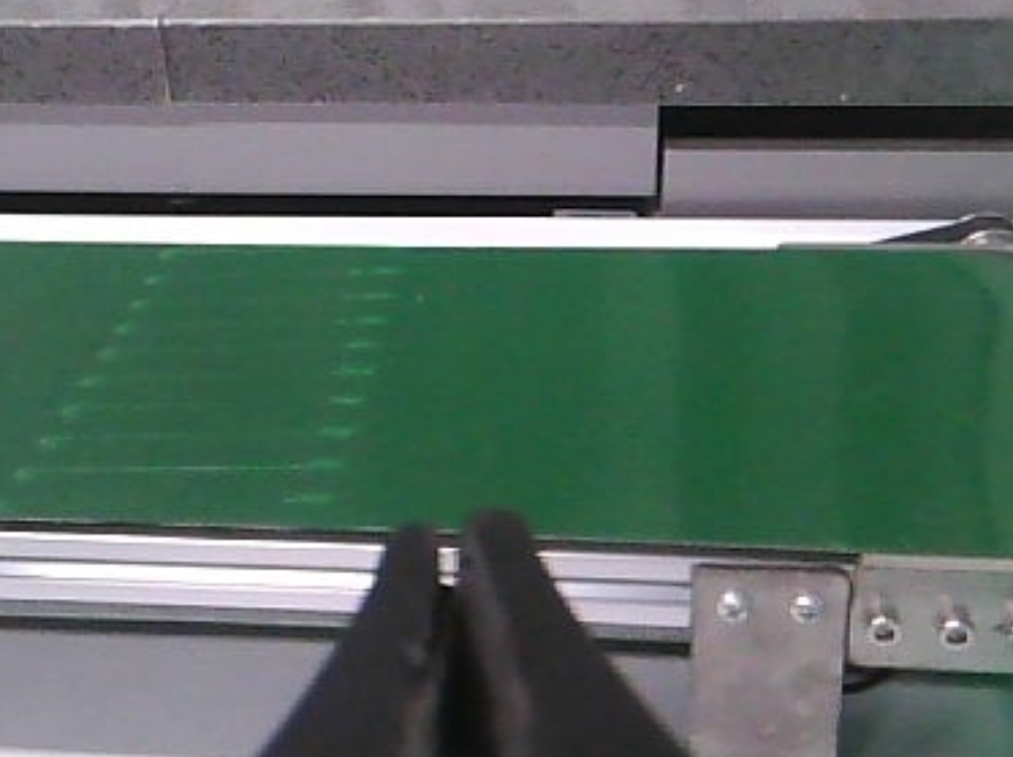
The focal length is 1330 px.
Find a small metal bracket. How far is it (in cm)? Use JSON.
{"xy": [764, 619], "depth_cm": 29.2}
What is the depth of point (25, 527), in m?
0.321
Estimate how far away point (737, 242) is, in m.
0.578
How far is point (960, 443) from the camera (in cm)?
32.5
